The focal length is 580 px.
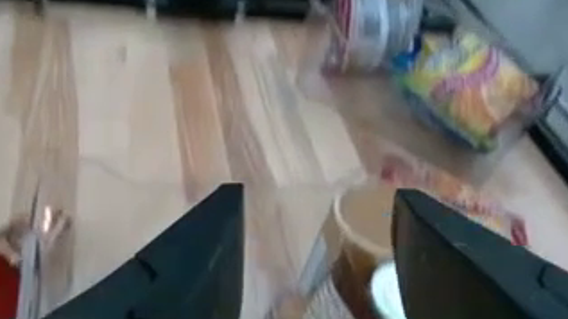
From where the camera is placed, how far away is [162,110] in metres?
0.56

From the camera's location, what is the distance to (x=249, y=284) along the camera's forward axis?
44.4cm

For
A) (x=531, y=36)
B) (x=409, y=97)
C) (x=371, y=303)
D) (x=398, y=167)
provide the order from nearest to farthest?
(x=371, y=303) → (x=398, y=167) → (x=409, y=97) → (x=531, y=36)

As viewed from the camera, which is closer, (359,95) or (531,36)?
(359,95)

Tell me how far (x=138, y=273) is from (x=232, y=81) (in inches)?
22.20

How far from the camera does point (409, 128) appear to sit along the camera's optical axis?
633mm

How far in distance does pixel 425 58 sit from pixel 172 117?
269 mm

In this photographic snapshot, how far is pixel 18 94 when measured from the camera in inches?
20.94

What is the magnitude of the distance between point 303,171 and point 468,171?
0.18 m

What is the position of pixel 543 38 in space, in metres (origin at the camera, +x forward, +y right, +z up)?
(3.025, 1.357, 0.634)

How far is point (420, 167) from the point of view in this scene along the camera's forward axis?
0.53 metres

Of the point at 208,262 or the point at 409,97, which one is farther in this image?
the point at 409,97

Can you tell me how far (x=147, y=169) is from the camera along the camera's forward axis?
0.50 meters

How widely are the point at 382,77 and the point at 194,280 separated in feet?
2.08

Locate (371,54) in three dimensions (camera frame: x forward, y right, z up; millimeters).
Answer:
(653, 99, 119)

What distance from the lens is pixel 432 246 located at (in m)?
0.09

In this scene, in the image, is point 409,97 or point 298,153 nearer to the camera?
point 298,153

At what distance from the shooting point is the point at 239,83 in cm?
62.5

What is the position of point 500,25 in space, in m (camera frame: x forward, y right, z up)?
(3.020, 1.134, 0.700)

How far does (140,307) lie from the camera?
6.3 cm

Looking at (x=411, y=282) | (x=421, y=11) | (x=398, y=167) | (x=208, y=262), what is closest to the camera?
(x=208, y=262)

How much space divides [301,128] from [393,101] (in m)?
0.13

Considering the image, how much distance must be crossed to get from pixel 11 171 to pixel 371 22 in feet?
1.30
